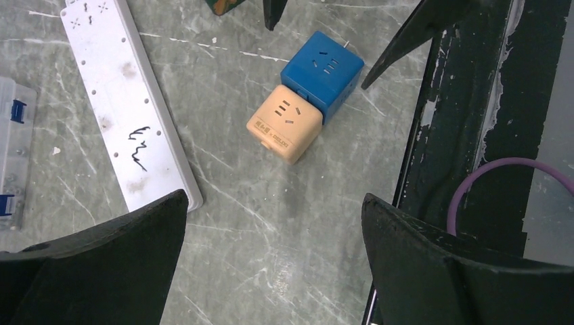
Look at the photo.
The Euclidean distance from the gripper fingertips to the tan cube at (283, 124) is 145 millimeters.
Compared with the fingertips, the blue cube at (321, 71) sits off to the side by 38 millimeters right.
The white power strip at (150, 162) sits 332 millimeters from the camera.
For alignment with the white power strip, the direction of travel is left.
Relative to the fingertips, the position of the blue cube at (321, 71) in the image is higher.
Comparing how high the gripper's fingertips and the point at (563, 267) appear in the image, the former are higher.
